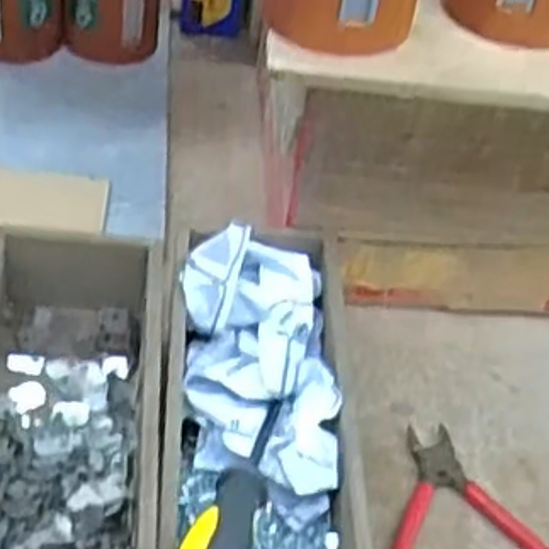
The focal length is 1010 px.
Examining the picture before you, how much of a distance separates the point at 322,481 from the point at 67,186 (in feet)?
0.981

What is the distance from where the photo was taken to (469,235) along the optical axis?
640 mm

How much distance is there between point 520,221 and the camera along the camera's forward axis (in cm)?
63.5

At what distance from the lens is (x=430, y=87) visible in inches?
19.97

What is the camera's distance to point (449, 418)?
2.013 ft

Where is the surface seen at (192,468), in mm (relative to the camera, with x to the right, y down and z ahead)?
(-43, 103, 532)

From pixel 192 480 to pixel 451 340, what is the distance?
216 millimetres

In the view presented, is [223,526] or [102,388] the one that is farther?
[102,388]

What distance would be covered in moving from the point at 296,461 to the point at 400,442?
10.5 cm

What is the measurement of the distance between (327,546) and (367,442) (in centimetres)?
9.5

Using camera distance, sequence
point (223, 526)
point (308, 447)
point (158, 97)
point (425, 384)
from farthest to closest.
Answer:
point (158, 97) → point (425, 384) → point (308, 447) → point (223, 526)

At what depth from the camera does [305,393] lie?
54.8cm

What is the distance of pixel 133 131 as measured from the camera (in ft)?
2.571

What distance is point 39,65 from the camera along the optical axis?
84.1 cm

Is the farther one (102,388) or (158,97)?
(158,97)

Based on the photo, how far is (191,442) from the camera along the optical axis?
1.761 feet

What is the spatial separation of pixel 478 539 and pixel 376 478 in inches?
2.51

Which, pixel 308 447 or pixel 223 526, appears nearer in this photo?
pixel 223 526

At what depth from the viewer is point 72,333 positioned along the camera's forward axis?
23.66 inches

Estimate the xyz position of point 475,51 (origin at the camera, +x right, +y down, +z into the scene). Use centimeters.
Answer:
(10.3, -11.4, 53.0)

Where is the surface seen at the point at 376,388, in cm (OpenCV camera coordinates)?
(6.3, 7.0, 62.6)

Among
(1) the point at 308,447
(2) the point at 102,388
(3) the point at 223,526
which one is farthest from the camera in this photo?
(2) the point at 102,388

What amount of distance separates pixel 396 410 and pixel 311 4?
0.250 meters
